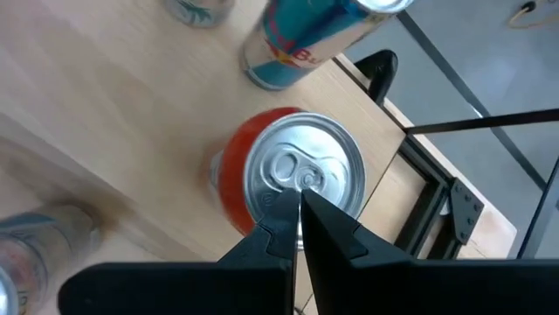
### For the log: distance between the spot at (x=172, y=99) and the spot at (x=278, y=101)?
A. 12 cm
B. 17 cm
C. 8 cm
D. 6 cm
C

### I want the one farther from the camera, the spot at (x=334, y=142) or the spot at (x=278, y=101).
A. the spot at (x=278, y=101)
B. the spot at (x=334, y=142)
A

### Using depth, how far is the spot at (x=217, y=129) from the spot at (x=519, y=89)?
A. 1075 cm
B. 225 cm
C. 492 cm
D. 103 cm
B

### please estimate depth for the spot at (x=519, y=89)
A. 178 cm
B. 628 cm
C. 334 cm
A

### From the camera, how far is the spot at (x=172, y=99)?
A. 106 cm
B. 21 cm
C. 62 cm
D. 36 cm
B

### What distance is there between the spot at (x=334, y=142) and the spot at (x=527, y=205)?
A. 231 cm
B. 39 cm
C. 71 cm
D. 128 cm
A

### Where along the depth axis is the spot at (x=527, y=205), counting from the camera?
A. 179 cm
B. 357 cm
A

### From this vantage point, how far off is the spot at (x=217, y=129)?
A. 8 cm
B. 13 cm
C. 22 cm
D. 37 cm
C

